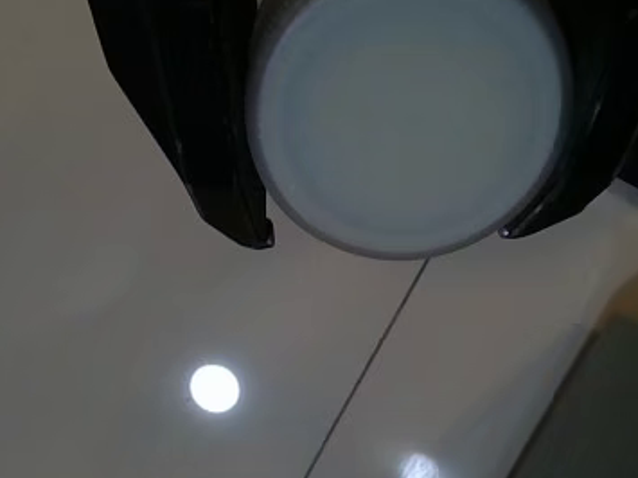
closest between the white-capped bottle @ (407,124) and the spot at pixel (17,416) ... white-capped bottle @ (407,124)
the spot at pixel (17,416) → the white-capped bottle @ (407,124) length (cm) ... 80.8
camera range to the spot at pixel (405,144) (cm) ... 7.9
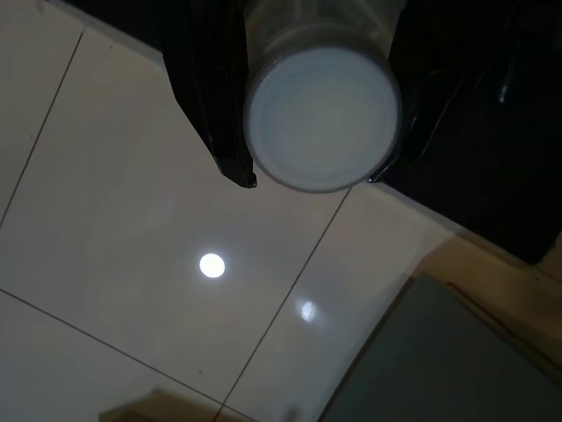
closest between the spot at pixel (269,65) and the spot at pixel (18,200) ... spot at pixel (269,65)
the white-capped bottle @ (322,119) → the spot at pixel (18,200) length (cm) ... 88.1
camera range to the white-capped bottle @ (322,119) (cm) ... 7.5
